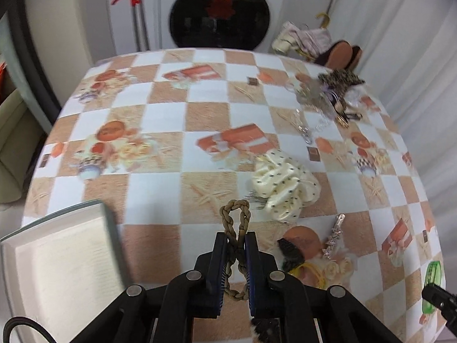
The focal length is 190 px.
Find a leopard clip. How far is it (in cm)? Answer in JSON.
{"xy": [338, 83], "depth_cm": 35.1}
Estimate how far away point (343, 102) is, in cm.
33.3
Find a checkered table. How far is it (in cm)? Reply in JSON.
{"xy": [203, 121], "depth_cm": 26.6}
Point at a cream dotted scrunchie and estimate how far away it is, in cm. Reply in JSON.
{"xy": [285, 184], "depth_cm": 18.7}
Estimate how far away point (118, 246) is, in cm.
17.5
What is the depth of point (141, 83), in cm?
28.7
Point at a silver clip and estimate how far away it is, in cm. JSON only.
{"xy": [335, 234], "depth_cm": 21.9}
